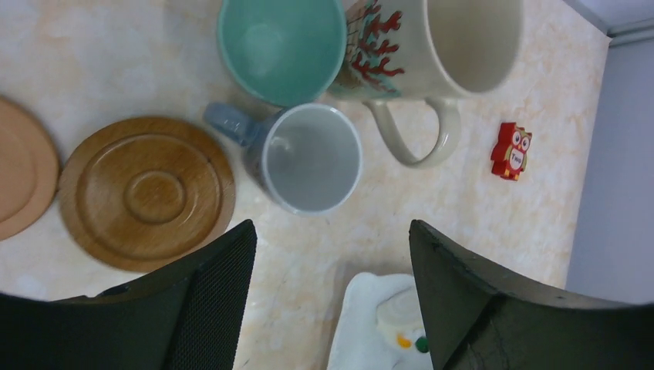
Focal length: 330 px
The lateral move that lines the hand up with the brown coaster at (148, 196) is 12.9 cm left.
The gripper's remaining advance to be level with the mug at (321, 177) is 7.1 cm.
To be level with the brown coaster at (148, 196), the gripper must still advance 6.2 cm.
